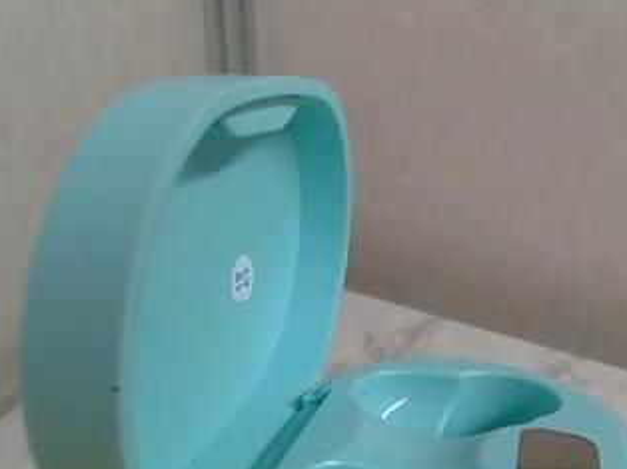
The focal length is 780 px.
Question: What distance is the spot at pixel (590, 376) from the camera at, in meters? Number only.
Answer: 0.625

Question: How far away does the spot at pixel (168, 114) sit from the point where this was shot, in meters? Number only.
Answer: 0.064

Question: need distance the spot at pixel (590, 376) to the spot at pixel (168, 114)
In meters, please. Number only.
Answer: 0.625

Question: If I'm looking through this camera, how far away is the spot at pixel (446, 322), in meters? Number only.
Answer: 0.699

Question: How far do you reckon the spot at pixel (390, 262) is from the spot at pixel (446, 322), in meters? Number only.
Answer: 0.118

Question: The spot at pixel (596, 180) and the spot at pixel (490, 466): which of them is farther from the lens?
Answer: spot at pixel (596, 180)

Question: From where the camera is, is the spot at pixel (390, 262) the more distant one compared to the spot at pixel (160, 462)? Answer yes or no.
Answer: Yes.

